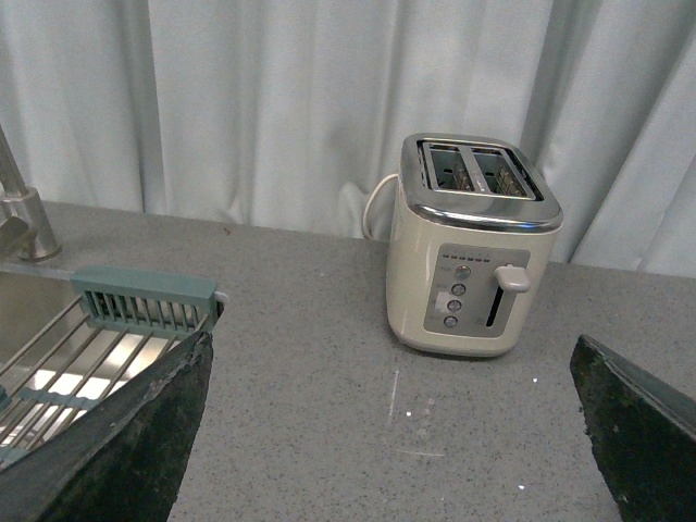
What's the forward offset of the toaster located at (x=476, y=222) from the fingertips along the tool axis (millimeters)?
273 millimeters
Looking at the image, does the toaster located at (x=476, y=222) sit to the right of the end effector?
yes
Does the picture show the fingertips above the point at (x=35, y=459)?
yes
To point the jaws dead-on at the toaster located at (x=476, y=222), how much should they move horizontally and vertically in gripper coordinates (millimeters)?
right by 104 millimeters / down by 91 millimeters
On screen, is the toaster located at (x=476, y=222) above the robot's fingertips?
yes
